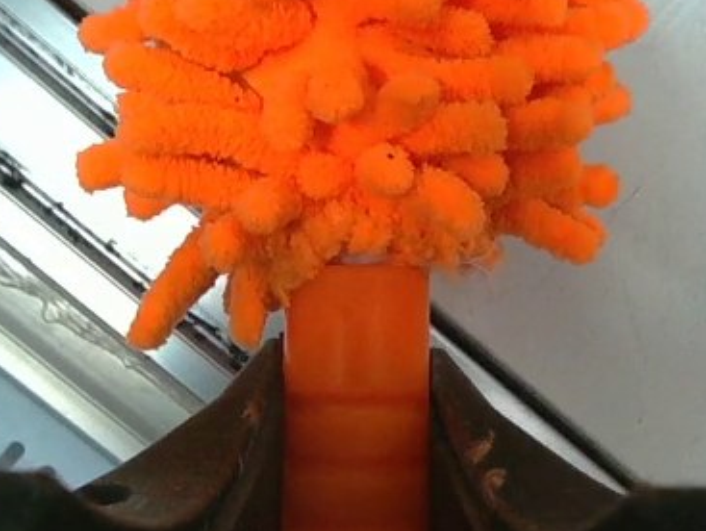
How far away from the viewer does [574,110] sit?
0.119m

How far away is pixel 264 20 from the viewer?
113mm

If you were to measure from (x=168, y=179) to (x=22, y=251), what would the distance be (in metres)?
0.116

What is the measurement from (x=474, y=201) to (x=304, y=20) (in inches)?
1.47

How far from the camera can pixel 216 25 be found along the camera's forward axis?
11.1 centimetres

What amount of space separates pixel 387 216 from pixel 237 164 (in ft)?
0.081

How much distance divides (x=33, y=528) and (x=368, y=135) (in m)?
0.085

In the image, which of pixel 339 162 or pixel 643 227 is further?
pixel 643 227

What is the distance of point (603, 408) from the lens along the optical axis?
0.232 metres

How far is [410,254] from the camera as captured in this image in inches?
4.69

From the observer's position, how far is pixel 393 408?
0.120 meters

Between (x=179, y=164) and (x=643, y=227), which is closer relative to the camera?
(x=179, y=164)

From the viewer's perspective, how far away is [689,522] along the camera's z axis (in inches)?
1.31

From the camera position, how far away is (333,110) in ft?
0.357

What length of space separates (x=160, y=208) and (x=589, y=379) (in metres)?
0.156

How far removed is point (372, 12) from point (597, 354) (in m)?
0.152

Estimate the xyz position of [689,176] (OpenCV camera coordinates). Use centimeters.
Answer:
(10.3, -2.7, 22.9)

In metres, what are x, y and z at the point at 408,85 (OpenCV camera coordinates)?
(0.008, -0.026, 0.109)

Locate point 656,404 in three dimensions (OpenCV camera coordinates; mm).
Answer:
(94, 43, 233)

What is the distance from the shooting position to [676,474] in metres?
0.234
